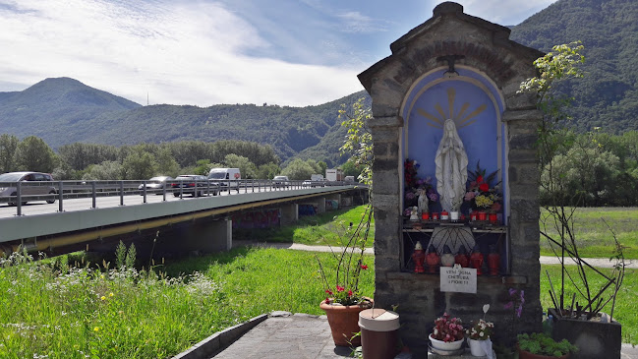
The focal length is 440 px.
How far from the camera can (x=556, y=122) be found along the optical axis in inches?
260

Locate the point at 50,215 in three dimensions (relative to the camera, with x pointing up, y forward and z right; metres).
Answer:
(-1.00, 12.22, -7.40)

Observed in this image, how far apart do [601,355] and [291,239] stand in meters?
27.3

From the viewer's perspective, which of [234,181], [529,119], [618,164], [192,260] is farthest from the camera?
[618,164]

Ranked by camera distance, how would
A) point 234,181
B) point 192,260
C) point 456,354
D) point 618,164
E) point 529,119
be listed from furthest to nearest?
point 618,164 → point 234,181 → point 192,260 → point 529,119 → point 456,354

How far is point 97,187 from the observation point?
591 inches

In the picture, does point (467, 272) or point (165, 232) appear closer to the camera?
point (467, 272)

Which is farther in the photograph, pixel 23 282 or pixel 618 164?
pixel 618 164

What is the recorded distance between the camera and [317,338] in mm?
7270

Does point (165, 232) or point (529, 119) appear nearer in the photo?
point (529, 119)

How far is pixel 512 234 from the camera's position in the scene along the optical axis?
6.68m

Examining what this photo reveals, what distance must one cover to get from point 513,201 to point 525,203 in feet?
0.55

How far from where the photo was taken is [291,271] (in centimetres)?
1766

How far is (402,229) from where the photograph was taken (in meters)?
7.21

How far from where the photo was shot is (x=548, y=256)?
2472 centimetres

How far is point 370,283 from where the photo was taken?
14.8 metres

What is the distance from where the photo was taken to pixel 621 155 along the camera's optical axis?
235 ft

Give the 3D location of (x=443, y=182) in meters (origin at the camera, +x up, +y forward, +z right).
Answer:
(-0.05, 7.35, 2.07)

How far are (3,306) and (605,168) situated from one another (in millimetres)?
72147

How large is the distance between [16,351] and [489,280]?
621 cm

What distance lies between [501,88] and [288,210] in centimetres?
3665

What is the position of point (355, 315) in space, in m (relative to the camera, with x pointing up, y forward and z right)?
(-2.06, 6.71, 0.55)

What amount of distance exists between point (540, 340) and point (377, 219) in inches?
110
